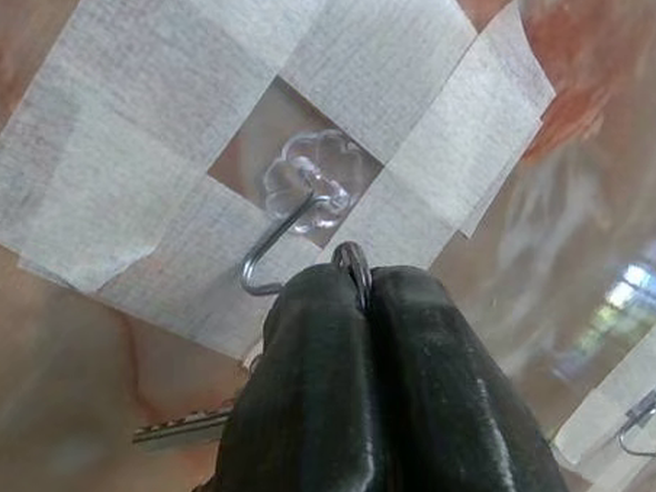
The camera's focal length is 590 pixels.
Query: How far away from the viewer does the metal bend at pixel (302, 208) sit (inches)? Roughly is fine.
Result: 5
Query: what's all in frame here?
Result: Black gripper fingers, metal wire hooks, a clear scalloped plastic piece, strips of whitish tape, and a toothed metal piece that looks like a key, over a glossy brownish surface.
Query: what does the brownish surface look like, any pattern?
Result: It's glossy with a blotchy, marbled mix of brown, grey and reddish-orange.
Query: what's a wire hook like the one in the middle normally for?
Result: hanging small items
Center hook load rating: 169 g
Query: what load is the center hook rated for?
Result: The center hook is rated for 169 g.
